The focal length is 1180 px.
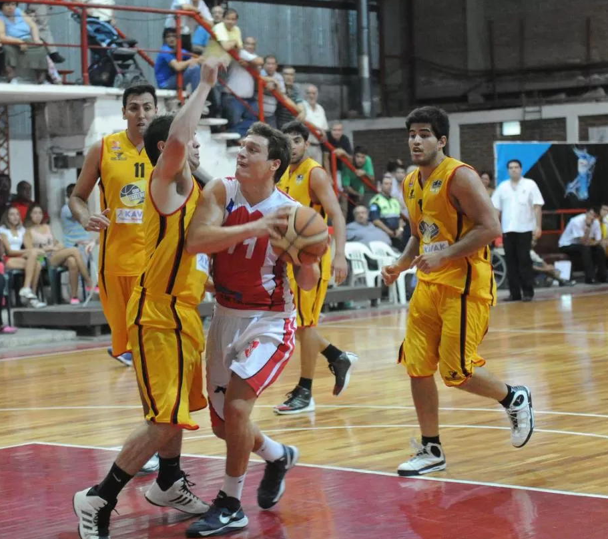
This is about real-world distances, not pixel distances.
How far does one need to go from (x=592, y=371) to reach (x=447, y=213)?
4.17 meters

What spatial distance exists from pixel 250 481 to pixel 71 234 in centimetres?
1025

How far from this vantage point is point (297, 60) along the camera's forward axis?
80.9ft

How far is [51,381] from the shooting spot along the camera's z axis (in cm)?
1044

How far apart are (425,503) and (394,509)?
17 centimetres

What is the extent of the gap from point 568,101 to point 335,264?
659 inches

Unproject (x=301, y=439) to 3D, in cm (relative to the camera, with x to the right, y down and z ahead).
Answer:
(-1, 103, 714)

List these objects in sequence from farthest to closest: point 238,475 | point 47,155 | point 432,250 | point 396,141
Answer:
point 396,141 → point 47,155 → point 432,250 → point 238,475

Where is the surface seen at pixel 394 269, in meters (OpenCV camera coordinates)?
(0.48, 0.00, 6.24)

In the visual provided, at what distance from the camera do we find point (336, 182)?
711 inches

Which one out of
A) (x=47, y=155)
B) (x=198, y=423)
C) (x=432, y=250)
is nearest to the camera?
(x=432, y=250)

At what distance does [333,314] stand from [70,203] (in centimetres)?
936

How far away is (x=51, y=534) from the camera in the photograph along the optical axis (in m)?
5.07

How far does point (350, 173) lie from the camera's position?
18784 mm

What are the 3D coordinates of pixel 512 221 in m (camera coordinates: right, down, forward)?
(2.97, -0.68, 16.81)

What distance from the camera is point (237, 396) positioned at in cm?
500

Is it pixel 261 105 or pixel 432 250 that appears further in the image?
pixel 261 105

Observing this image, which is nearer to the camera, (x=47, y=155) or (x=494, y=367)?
(x=494, y=367)

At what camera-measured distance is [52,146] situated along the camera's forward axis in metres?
16.3

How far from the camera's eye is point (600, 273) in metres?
20.1

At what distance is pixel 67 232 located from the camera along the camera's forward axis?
15793 millimetres

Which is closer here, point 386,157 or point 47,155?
point 47,155

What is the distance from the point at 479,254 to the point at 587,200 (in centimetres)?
1504
